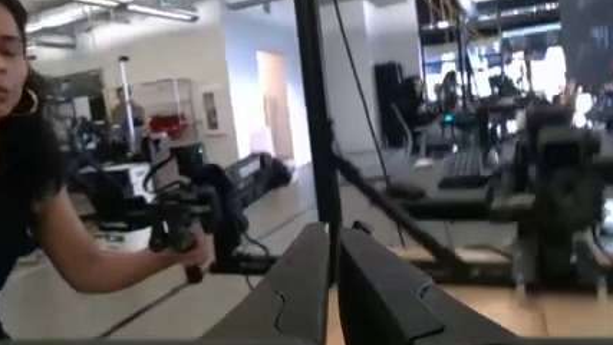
Q: Next: the point at 551,150 or the point at 432,141, which is closer to the camera?
A: the point at 551,150
Q: Am I right that the point at 132,20 is closer to the camera than the point at 497,316, or not? True or false?
A: false
Q: Say the depth of the point at 418,236.
A: 81.5cm
